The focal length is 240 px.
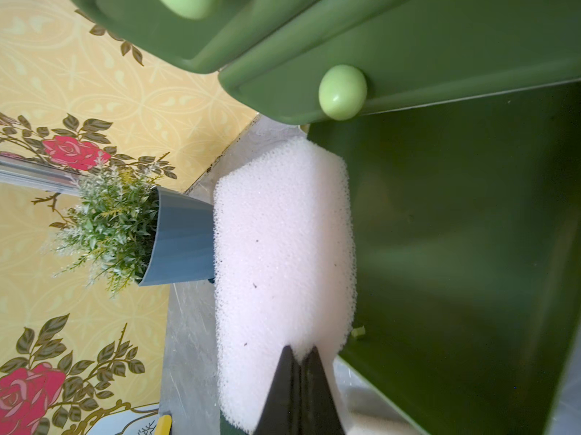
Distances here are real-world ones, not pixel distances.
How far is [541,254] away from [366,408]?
0.165 meters

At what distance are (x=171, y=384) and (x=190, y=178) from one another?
0.442 metres

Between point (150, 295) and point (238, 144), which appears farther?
point (150, 295)

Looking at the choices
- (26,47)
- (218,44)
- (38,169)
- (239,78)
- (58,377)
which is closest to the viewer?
(218,44)

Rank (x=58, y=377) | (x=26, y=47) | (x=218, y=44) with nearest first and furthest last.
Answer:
(x=218, y=44) → (x=26, y=47) → (x=58, y=377)

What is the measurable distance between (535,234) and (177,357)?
590 mm

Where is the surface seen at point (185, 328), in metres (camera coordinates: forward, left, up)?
(0.504, 0.214, -0.213)

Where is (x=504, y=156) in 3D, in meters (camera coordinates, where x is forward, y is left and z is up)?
(0.154, -0.137, 0.036)

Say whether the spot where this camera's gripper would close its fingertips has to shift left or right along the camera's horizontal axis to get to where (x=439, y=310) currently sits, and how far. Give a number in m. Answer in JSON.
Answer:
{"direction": "right", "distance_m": 0.103}

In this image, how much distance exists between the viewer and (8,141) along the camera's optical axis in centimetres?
48.8

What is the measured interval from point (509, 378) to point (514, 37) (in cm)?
16.3

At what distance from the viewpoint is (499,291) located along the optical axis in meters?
0.148

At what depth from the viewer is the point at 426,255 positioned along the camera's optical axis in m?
0.182

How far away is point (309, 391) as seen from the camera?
0.068 meters

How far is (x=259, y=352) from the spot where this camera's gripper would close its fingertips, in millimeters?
15

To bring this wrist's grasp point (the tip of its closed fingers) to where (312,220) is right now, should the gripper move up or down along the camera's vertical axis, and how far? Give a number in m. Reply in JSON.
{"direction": "up", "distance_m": 0.050}

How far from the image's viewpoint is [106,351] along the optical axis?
22.02 inches

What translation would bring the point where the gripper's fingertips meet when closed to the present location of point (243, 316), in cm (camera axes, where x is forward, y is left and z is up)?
(1.4, 2.3, 1.0)

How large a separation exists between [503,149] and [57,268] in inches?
30.13

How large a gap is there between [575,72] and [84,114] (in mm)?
605

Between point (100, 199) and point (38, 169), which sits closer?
point (100, 199)

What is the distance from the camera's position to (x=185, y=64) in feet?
0.462

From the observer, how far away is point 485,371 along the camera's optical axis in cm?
14.6

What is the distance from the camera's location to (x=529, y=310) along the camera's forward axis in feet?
0.447

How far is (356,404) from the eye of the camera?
0.207 metres

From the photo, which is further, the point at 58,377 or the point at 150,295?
the point at 150,295

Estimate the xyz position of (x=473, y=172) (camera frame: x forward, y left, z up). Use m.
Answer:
(0.166, -0.126, 0.029)
